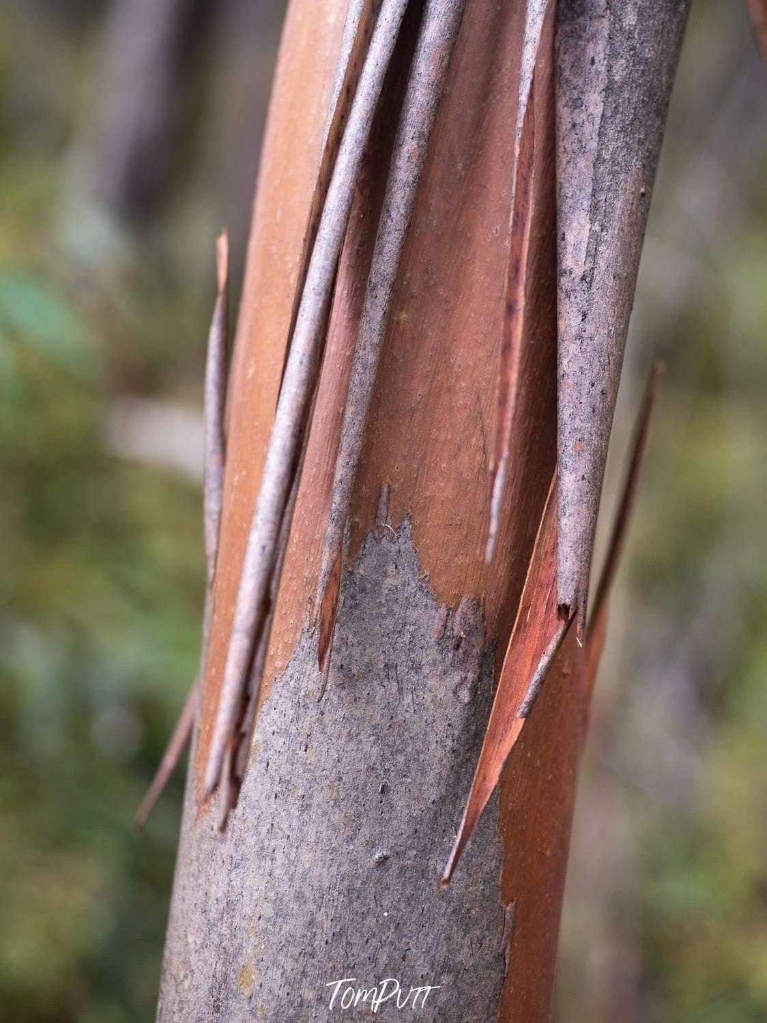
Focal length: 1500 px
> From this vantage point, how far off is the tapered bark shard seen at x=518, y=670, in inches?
16.9
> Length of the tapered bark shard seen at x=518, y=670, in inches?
4.7
